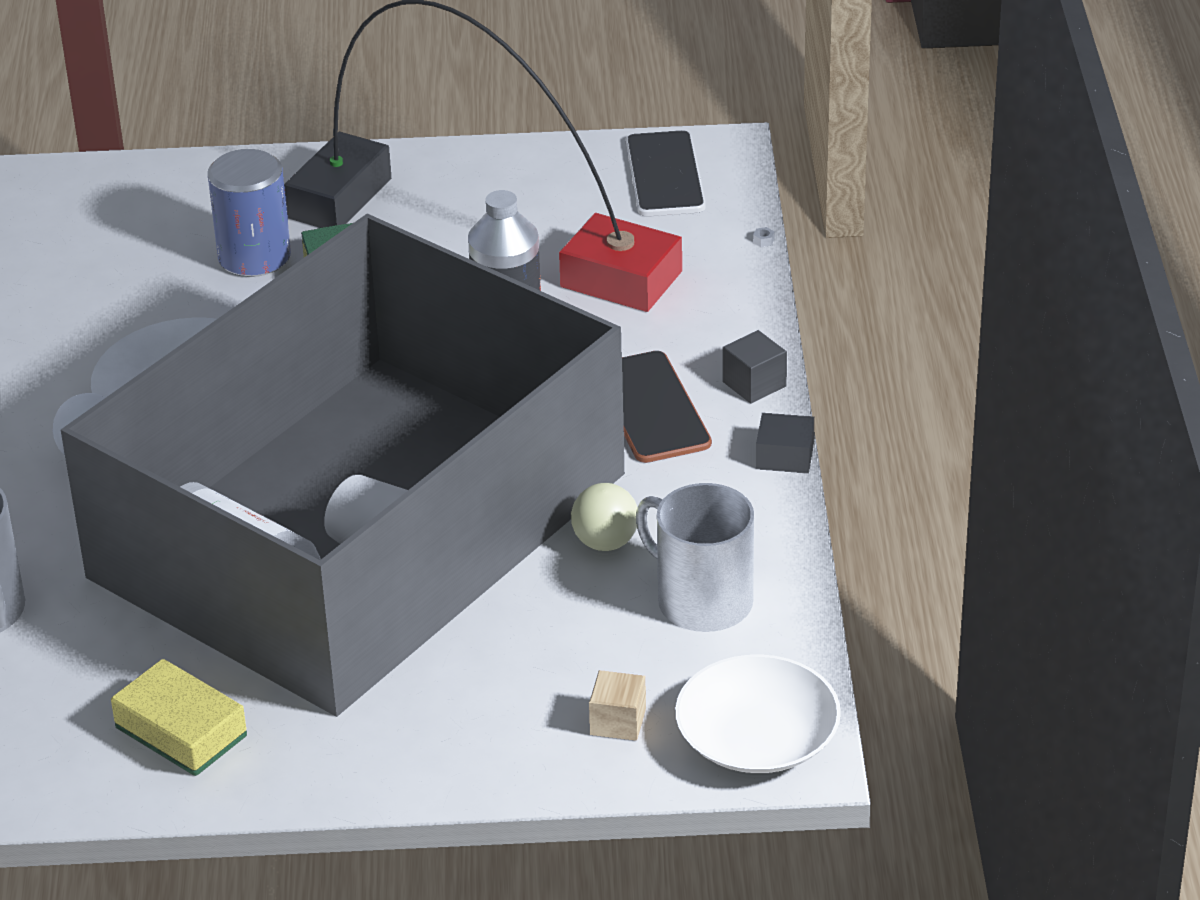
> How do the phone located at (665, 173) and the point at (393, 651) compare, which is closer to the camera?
The point at (393, 651) is closer.
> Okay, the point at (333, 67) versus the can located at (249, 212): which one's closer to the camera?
It looks like the can located at (249, 212) is nearer.
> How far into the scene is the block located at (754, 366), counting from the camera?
Roughly 2.96 meters.
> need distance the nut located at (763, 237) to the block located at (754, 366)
They're about 0.26 meters apart.
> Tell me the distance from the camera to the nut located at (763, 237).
Somewhere near 3.18 meters.
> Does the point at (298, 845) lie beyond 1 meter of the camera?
Yes.
